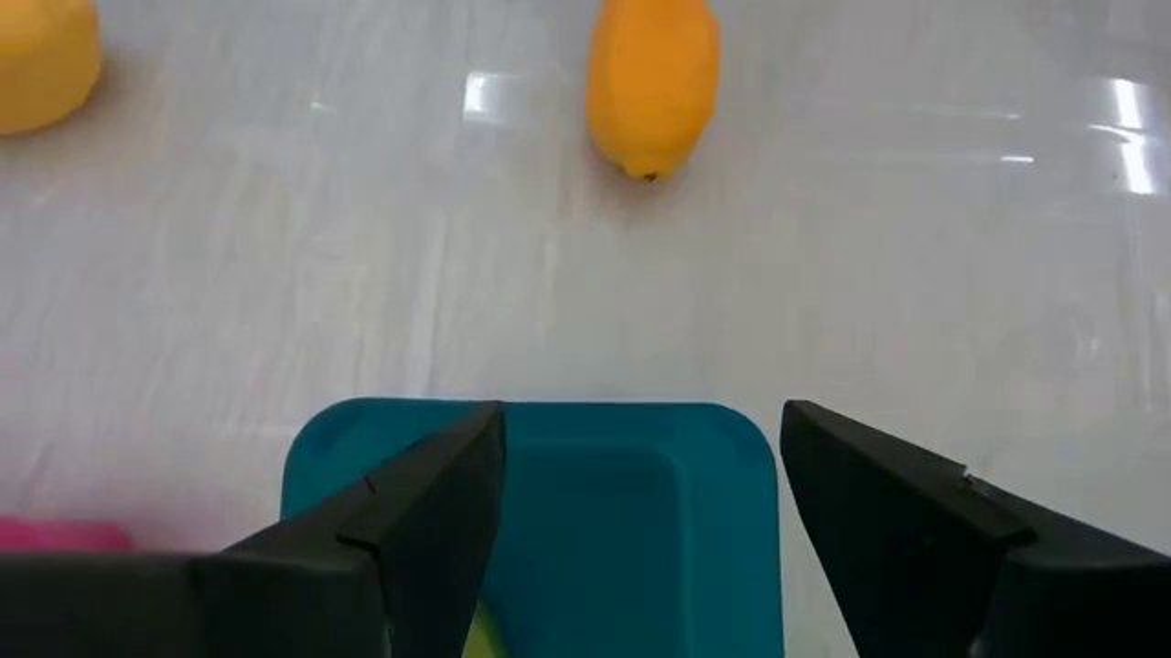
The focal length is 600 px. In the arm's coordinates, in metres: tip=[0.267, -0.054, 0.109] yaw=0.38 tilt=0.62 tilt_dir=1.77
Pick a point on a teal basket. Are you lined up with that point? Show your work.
Teal basket: at (623, 530)
Going straight down, the gripper lands at: (581, 465)
Error right in the image: about 0.015 m
Error up in the image: about -0.023 m
Image right, in the arm's axes = (cos(yaw), sin(yaw)) = (cos(0.38), sin(0.38)) = (0.929, 0.371)
Image up, in the arm's axes = (-sin(yaw), cos(yaw)) = (-0.371, 0.929)
Move = error right * image right + error up * image up = 0.015 * (0.929, 0.371) + (-0.023) * (-0.371, 0.929) = (0.022, -0.016) m
Goal = tip + move = (0.267, -0.054) + (0.022, -0.016) = (0.289, -0.070) m
Length of the move = sqrt(0.022^2 + (-0.016)^2) = 0.027 m
Lined up (within 0.02 m)? 0.027 >= 0.02, so no
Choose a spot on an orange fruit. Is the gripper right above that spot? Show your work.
Orange fruit: at (652, 83)
Going straight down, the gripper lands at: (581, 465)
Error right in the image: about 0.019 m
Error up in the image: about 0.125 m
Image right, in the arm's axes = (cos(yaw), sin(yaw)) = (cos(0.38), sin(0.38)) = (0.929, 0.371)
Image up, in the arm's axes = (-sin(yaw), cos(yaw)) = (-0.371, 0.929)
Move = error right * image right + error up * image up = 0.019 * (0.929, 0.371) + 0.125 * (-0.371, 0.929) = (-0.029, 0.123) m
Goal = tip + move = (0.267, -0.054) + (-0.029, 0.123) = (0.238, 0.069) m
Length of the move = sqrt((-0.029)^2 + 0.123^2) = 0.126 m
Lined up (within 0.02 m)? 0.126 >= 0.02, so no
